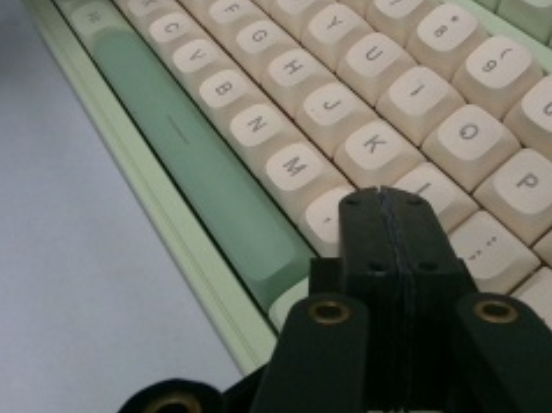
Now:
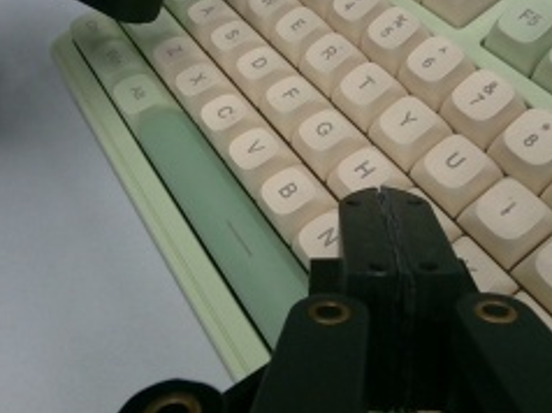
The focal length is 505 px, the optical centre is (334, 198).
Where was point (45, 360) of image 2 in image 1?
[16, 263]
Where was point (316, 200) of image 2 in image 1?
[250, 97]
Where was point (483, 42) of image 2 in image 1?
out of view
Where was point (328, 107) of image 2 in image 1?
[266, 21]
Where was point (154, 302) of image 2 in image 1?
[115, 210]
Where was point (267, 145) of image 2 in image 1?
[210, 55]
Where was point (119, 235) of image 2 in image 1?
[85, 155]
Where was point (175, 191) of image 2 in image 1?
[127, 101]
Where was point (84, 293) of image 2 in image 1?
[52, 206]
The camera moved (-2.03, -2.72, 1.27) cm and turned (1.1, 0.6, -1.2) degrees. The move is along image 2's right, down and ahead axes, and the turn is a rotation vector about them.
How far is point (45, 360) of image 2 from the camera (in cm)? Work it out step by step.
Same point in image 1: (16, 263)
Lens distortion: small
Corrected for the turn = (16, 263) rotated by (-1.1, -0.6, 1.2) degrees = (6, 267)
Shift in y = 267 - 360 = -93 px
Pixels from centre = 267 - 198 = 69 px
Depth = (focal length * move down - pixels from centre * move ahead) / shift = (505 * (-2.72) - 69 * 1.27) / (-93) = (-1373.6 - 87.63) / (-93) = -1461.23 / (-93) = 15.7 cm
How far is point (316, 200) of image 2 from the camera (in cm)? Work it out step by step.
Same point in image 1: (250, 97)
Lens distortion: small
Corrected for the turn = (250, 97) rotated by (-1.1, -0.6, 1.2) degrees = (247, 105)
Shift in y = 105 - 200 = -95 px
Pixels from centre = 105 - 198 = -93 px
Depth = (focal length * move down - pixels from centre * move ahead) / shift = (505 * (-2.72) - (-93) * 1.27) / (-95) = (-1373.6 - (-118.11)) / (-95) = -1255.49 / (-95) = 13.2 cm
